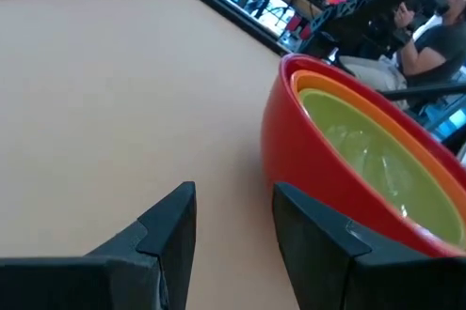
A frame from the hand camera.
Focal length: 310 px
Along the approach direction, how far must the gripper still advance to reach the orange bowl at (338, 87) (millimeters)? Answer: 262 mm
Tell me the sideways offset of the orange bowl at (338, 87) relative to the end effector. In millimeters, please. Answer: Right 144 mm
